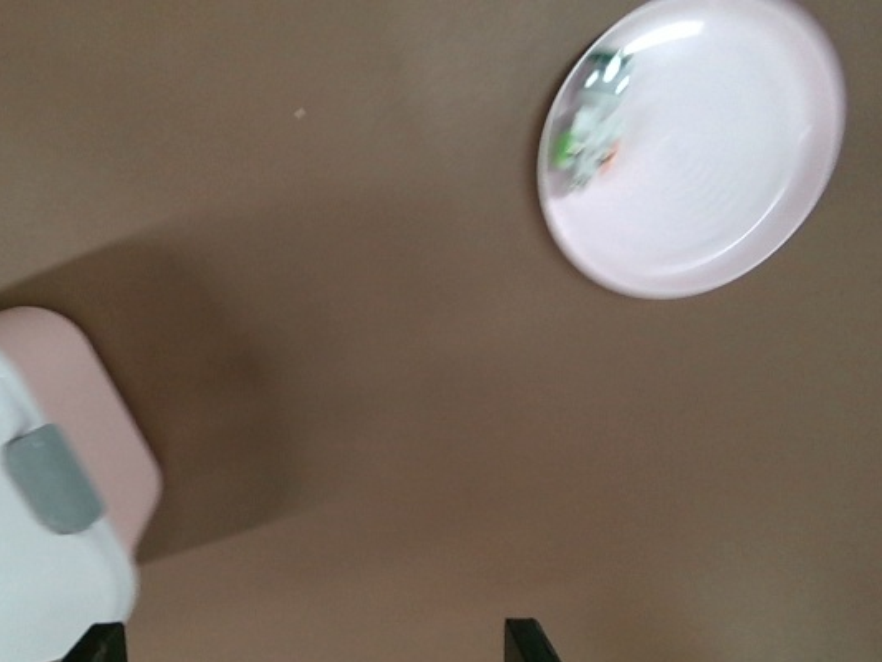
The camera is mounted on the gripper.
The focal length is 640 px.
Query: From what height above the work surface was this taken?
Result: about 46.8 centimeters
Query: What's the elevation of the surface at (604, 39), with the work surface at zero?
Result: about 1.6 centimeters
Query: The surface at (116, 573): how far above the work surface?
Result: about 15.3 centimeters
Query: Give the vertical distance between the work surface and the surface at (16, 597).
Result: about 15.6 centimeters
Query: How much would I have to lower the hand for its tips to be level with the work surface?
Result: about 33.9 centimeters
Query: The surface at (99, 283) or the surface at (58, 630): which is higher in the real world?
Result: the surface at (58, 630)
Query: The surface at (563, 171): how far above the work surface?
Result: about 2.7 centimeters
